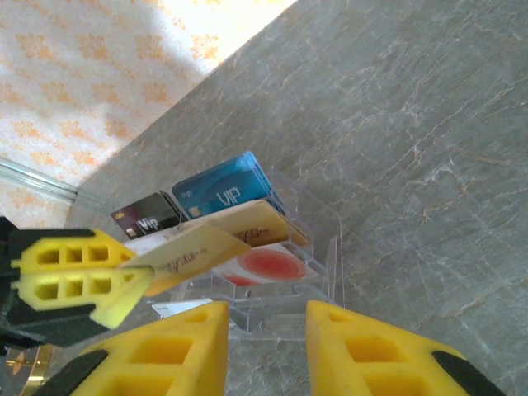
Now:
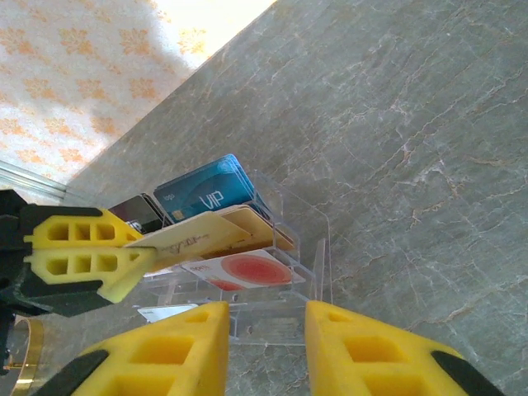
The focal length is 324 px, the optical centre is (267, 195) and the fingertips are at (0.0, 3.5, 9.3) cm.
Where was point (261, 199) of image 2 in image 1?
[277, 195]
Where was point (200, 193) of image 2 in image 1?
[217, 190]
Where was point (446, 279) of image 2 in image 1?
[457, 274]
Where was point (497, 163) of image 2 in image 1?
[506, 163]
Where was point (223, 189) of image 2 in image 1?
[241, 186]
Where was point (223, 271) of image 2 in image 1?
[239, 266]
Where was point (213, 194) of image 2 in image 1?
[230, 191]
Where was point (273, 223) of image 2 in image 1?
[288, 218]
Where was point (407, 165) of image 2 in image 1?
[417, 165]
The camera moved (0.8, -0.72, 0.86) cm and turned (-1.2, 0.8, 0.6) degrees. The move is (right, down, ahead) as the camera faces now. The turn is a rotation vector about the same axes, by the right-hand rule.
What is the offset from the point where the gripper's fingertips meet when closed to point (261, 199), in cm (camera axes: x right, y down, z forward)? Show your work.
In image 1: (277, 195)
Lens distortion: small
Corrected for the turn = (277, 195) rotated by (1.2, -0.8, -0.6) degrees = (272, 188)
Disparity in x = 272 - 261 = 11 px
Pixels from centre = 272 - 267 = 5 px
Depth = (focal length * move right - pixels from centre * move ahead) / disparity = (324 * 0.8 - 5 * 0.86) / 11 = (259.2 - 4.3) / 11 = 254.9 / 11 = 23.2 cm
Right of the camera = (x - centre x) * depth / focal length = (261 - 267) * 23.2 / 324 = -0.4 cm
Down from the camera = (y - centre y) * depth / focal length = (199 - 195) * 23.2 / 324 = 0.3 cm
From the fingertips = (right, down, depth) - fingertips = (-0.4, 0.3, 23.2) - (0.0, 3.5, 9.3) = (-0.4, -3.2, 13.9) cm
Is that point where the fingertips would close? no
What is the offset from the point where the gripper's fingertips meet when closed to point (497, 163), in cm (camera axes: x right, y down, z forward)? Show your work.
In image 1: (506, 163)
Lens distortion: small
Corrected for the turn = (506, 163) rotated by (1.2, -0.8, -0.6) degrees = (499, 154)
Disparity in y = 154 - 163 = -9 px, too small to triangulate
Depth by eye ~ 21.3 cm
Right of the camera ~ 15.4 cm
Down from the camera ~ -2.1 cm
From the fingertips = (right, down, depth) - fingertips = (15.4, -2.1, 21.3) - (0.0, 3.5, 9.3) = (15.4, -5.6, 12.0) cm
Is that point where the fingertips would close? no
